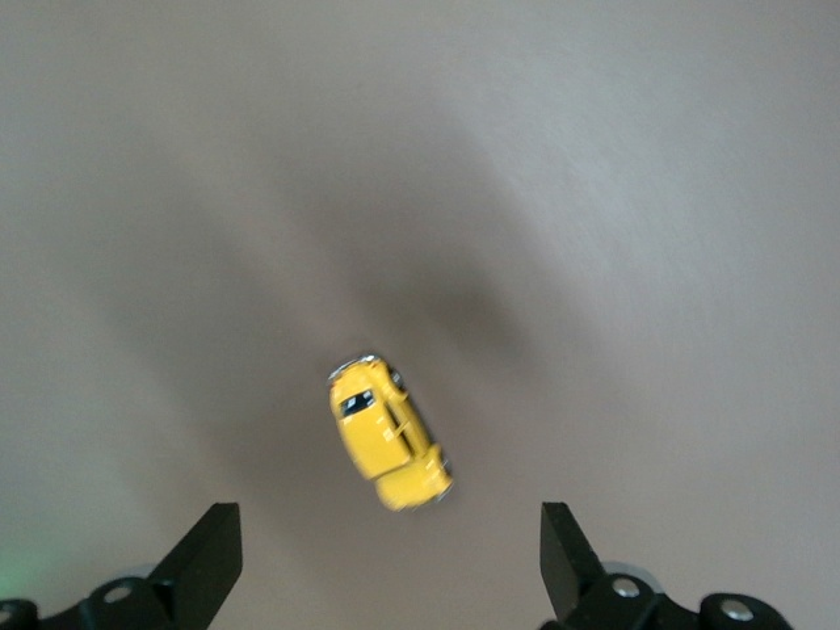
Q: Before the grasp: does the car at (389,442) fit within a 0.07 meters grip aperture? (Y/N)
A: Y
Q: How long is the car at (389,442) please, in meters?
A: Around 0.108 meters, longest side.
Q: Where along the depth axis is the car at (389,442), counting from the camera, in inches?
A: I'd estimate 12.5 inches.
